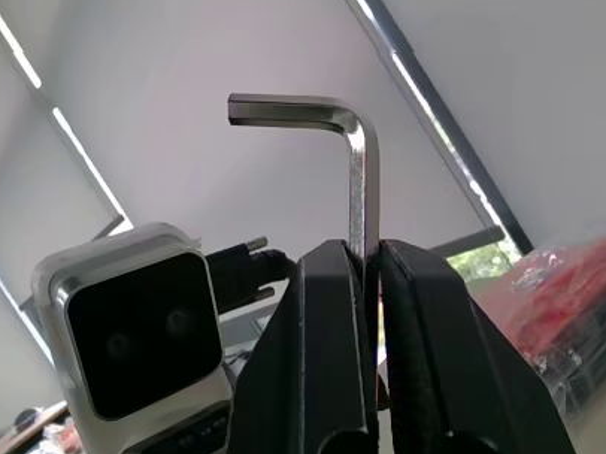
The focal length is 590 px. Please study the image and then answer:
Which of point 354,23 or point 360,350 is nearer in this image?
point 360,350

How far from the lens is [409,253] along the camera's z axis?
0.09m

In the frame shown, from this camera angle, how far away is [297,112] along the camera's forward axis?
0.350ft

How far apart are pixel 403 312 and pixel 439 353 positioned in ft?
0.03

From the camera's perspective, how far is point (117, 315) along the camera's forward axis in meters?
0.17

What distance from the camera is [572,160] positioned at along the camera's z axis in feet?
2.98

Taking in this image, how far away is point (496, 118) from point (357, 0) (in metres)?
0.32

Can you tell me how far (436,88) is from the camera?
1.01 m

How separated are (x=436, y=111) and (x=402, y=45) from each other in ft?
0.43

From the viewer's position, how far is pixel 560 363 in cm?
48.3

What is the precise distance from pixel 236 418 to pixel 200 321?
0.397ft

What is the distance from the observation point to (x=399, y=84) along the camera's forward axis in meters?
1.09

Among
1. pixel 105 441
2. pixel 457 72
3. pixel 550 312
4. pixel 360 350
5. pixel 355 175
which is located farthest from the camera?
pixel 457 72

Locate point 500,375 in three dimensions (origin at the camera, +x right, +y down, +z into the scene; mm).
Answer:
(22, 17, 66)

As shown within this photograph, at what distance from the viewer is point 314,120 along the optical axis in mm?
107

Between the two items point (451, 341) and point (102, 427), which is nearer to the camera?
point (451, 341)

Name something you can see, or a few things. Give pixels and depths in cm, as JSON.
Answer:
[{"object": "loose hex key", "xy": [360, 169], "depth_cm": 10.1}]

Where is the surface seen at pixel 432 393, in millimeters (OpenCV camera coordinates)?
(14, 18, 64)
